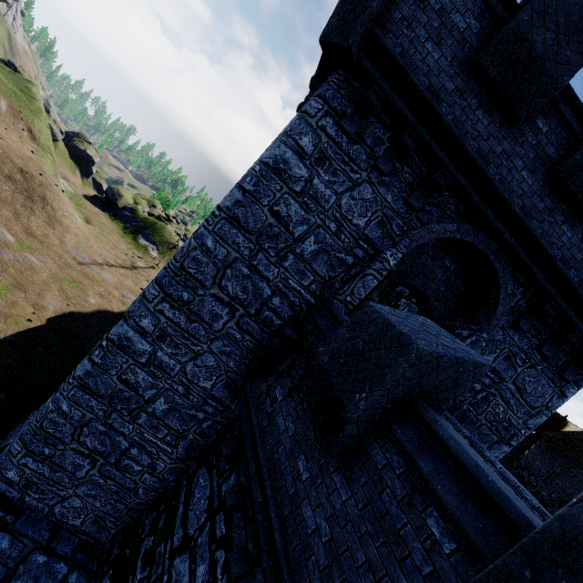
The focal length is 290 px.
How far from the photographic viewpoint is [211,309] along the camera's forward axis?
6.27 meters

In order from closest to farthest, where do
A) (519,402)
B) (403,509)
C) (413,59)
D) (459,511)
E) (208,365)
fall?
(459,511) < (403,509) < (413,59) < (208,365) < (519,402)

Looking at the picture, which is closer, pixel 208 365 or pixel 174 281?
pixel 174 281

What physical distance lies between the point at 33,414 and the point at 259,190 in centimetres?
1100

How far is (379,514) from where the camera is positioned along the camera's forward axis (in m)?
3.16

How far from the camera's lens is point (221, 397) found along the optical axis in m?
6.76

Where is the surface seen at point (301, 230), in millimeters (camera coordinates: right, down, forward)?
(198, -1257, 6047)

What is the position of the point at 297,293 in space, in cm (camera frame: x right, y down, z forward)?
(13, 5, 635)

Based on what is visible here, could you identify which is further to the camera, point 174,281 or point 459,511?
point 174,281

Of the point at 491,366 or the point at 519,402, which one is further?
the point at 519,402

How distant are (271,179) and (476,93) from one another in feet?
13.2

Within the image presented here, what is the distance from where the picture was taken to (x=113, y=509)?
7.21 m

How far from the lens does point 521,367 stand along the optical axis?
725 centimetres

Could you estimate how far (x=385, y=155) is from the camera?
5738mm

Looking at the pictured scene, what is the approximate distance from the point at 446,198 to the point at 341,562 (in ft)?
20.8

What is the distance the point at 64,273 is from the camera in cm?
1827

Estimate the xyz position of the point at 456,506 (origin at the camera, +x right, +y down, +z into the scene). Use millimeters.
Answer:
(1528, 1991, 2693)

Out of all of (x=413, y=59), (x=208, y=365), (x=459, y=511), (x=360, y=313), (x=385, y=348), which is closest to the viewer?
(x=459, y=511)

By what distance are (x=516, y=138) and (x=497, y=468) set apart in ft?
21.1

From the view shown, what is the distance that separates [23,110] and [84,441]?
1300 inches

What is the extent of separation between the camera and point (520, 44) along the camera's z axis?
15.5 ft

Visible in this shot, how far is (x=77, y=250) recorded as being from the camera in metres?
21.5

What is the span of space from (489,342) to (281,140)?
21.7ft
